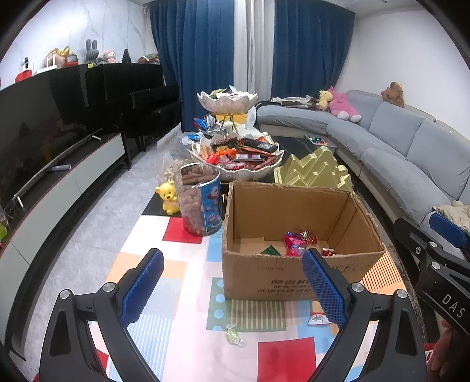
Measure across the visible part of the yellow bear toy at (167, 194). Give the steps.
True size: about 8.4 cm
Endpoints: (162, 183), (176, 212)
Size in the image = sqrt((176 - 162)^2 + (212 - 183)^2) = 32 px
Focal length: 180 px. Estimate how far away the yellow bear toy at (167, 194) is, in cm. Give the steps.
Depth = focal length * true size / size in the image = 180 * 8.4 / 32 = 47.2 cm
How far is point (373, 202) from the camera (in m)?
1.112
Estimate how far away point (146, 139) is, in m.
2.012
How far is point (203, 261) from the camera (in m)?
0.353
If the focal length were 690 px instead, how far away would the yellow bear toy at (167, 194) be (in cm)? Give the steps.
Depth = focal length * true size / size in the image = 690 * 8.4 / 32 = 181.1 cm
